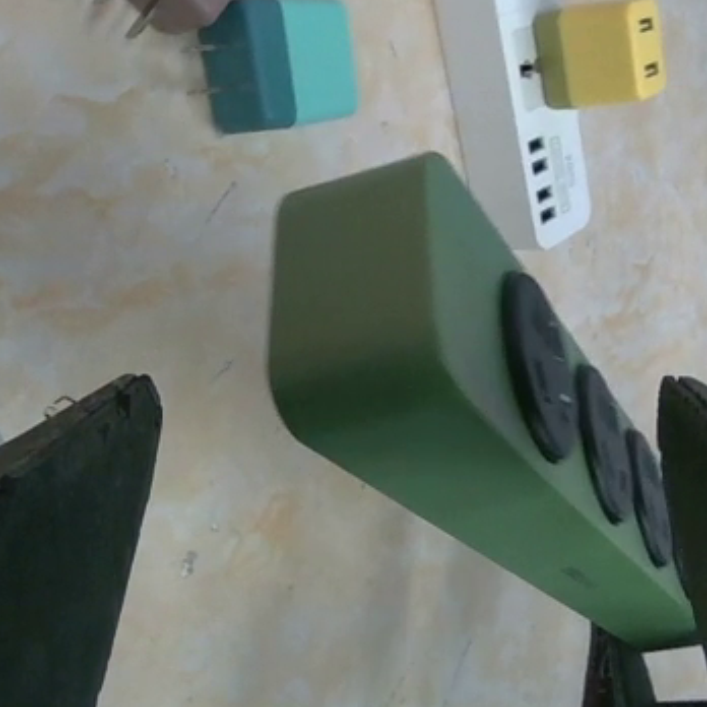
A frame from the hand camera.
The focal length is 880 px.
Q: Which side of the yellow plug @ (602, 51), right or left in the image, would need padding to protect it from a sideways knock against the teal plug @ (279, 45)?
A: Left.
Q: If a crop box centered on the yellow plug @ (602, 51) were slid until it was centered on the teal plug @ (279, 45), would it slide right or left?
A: Left.
